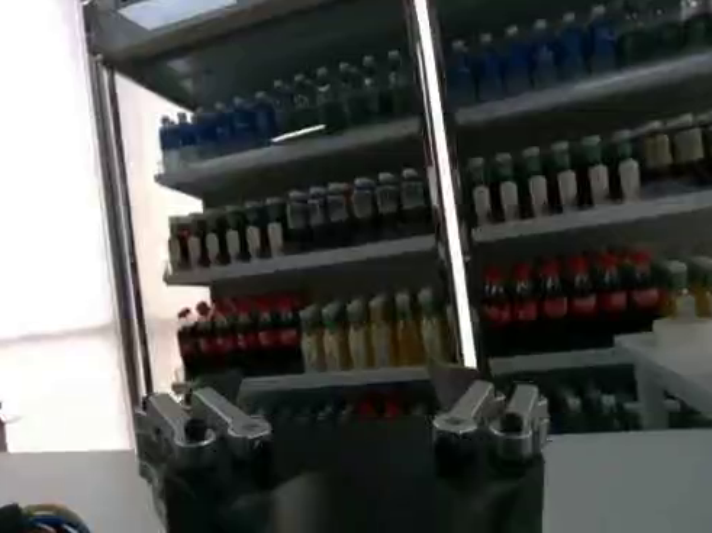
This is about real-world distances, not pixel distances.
the spot at (296, 228)–the spot at (160, 220) distance	1.11 m
sensor-to-spot at (145, 286) distance	2.31 m
lens-to-spot at (154, 47) distance	1.50 m
closer to camera (the spot at (160, 220) vs the spot at (296, 228))	the spot at (296, 228)
the spot at (7, 323) distance from lens	2.50 m
the spot at (379, 91) z distance from camera	1.46 m
